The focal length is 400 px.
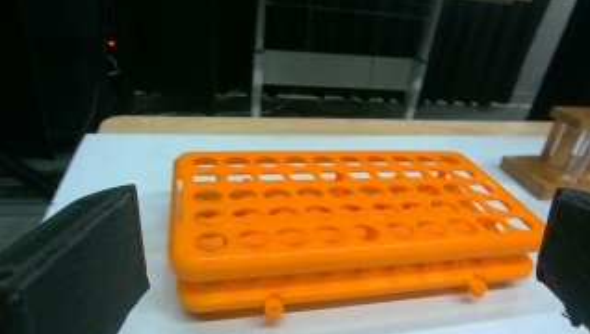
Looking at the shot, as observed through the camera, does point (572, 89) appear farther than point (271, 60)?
No

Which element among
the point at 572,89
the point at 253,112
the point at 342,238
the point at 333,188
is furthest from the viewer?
the point at 253,112

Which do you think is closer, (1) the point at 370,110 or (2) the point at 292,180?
(2) the point at 292,180

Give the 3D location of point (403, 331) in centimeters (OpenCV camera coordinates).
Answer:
(6.6, 10.0, 23.8)

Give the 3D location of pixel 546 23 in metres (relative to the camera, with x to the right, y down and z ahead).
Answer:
(1.558, -0.890, 2.494)

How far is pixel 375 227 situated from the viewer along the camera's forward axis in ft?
0.81

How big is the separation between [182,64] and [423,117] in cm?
136.5

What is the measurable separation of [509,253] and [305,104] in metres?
2.05

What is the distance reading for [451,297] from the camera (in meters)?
0.27

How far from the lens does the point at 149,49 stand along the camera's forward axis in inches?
74.09

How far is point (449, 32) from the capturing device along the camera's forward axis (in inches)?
91.92

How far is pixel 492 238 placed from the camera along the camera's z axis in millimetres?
249

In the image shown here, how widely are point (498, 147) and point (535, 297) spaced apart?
267 mm

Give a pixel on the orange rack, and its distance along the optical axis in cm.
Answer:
(346, 214), 25.7 cm

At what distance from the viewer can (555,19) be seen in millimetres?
2495

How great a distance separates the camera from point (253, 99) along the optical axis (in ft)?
5.91

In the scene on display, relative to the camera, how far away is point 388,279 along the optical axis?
24.6 centimetres

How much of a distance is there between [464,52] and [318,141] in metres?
2.30
